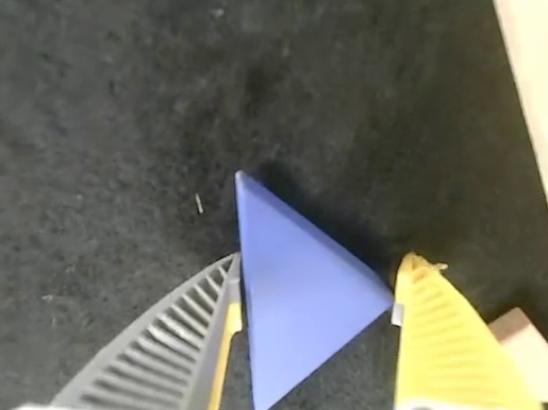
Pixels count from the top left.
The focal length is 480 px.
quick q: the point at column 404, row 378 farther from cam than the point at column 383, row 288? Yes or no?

no

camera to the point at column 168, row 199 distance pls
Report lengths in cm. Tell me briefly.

Maybe 11.8 cm.

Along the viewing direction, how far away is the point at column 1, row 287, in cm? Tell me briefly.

I'd say 13.1 cm.

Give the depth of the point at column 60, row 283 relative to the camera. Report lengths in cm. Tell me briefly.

12.9 cm from the camera.

